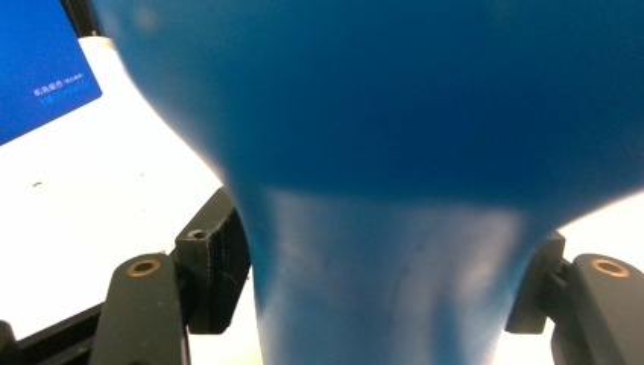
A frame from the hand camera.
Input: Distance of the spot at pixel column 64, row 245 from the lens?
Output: Around 19.3 cm.
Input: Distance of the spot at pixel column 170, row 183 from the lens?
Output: Around 23.4 cm.
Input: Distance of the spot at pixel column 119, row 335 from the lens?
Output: Around 5.1 cm.
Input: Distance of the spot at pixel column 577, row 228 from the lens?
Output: Around 18.6 cm.
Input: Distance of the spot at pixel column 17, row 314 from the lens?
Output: Around 16.1 cm.
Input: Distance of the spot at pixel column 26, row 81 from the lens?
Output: Around 28.9 cm.
